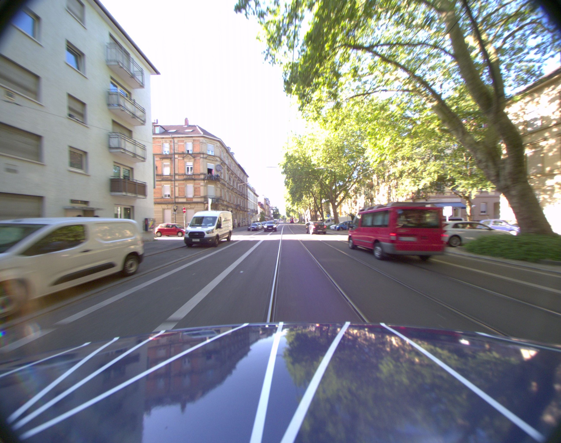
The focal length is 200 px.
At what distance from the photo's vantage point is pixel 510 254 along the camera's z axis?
7620 mm

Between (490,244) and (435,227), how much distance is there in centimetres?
513

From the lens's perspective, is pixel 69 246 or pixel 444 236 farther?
pixel 444 236

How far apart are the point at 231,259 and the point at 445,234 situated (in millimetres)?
7967

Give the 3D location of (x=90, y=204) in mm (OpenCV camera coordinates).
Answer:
(-10788, -1102, 11113)

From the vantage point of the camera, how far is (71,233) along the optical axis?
455 centimetres

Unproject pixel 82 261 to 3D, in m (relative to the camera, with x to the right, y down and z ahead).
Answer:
(-4.67, 0.88, 4.63)

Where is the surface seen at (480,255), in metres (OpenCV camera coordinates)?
(8.64, 1.37, 8.55)

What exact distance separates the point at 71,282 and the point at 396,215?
880 centimetres

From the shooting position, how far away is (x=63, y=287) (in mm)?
4269

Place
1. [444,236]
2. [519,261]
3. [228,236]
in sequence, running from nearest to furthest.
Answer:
[444,236] → [519,261] → [228,236]

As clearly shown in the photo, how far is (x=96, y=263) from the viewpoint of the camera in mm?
4960

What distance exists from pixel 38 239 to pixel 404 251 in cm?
878

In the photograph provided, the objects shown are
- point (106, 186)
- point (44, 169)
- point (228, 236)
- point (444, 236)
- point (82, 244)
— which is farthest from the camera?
point (228, 236)

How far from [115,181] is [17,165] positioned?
420 cm

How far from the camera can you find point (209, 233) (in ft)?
40.9

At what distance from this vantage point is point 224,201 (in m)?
35.3

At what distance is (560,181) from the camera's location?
15.0m

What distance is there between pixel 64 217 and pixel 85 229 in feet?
26.4

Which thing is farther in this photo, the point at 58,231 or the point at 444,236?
the point at 444,236

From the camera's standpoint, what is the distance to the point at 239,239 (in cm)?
1878

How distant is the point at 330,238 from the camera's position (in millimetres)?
18082

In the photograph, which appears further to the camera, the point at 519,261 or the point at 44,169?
the point at 44,169
